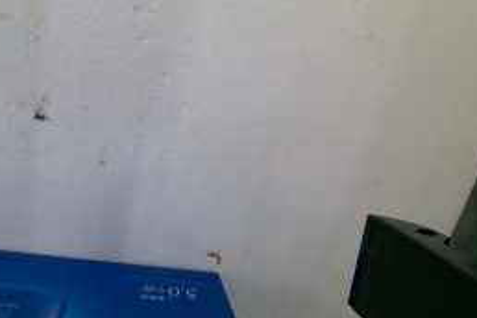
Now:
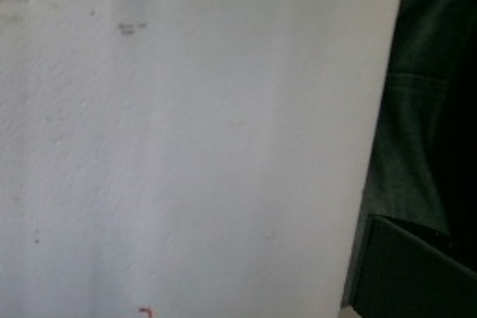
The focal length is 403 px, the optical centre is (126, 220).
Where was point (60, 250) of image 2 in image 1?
[128, 175]
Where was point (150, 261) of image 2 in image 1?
[230, 198]
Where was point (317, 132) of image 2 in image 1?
[459, 57]
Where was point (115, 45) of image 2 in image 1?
out of view
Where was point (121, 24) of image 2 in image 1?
out of view
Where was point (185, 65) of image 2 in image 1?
out of view
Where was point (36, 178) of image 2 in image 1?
[111, 84]
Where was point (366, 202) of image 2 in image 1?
hidden
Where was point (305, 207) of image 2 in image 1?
[422, 152]
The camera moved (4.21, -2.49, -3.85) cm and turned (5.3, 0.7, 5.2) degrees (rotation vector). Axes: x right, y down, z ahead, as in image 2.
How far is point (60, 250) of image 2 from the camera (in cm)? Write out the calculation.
In image 1: (128, 175)
Lens distortion: small
Without the rotation = (128, 175) rotated by (-5.3, -0.7, -5.2) degrees = (121, 213)
Disparity in x = 121 − 60 = 61 px
Pixels from centre = 121 − 126 = -5 px
Depth = (focal length × move right − pixels from centre × move ahead) ÷ disparity = (403 × 4.21 − (-5) × (-3.85)) ÷ 61 = (1696.63 − 19.25) ÷ 61 = 1677.38 ÷ 61 = 27.5 cm
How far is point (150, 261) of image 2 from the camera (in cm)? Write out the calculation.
In image 1: (230, 198)
Lens distortion: small
Without the rotation = (230, 198) rotated by (-5.3, -0.7, -5.2) degrees = (224, 226)
Disparity in x = 224 − 150 = 74 px
Pixels from centre = 224 − 126 = 98 px
Depth = (focal length × move right − pixels from centre × move ahead) ÷ disparity = (403 × 4.21 − 98 × (-3.85)) ÷ 74 = (1696.63 − (-377.3)) ÷ 74 = 2073.93 ÷ 74 = 28.0 cm
